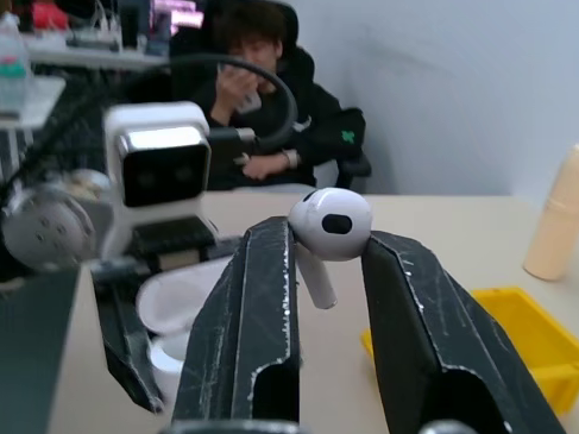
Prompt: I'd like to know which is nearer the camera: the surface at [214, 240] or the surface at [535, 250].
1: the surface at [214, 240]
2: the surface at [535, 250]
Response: 1: the surface at [214, 240]

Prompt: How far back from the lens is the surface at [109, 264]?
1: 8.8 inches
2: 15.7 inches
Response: 1: 8.8 inches

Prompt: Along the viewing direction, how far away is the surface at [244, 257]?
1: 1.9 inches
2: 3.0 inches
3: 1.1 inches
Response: 2: 3.0 inches

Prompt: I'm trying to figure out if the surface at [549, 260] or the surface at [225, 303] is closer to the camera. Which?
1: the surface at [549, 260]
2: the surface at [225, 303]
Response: 2: the surface at [225, 303]

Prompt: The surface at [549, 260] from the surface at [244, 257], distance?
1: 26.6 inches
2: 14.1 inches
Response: 1: 26.6 inches

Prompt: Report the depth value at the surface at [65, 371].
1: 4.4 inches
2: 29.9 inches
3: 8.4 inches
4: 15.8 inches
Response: 4: 15.8 inches

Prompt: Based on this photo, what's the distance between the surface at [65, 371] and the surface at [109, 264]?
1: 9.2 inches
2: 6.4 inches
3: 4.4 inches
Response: 1: 9.2 inches

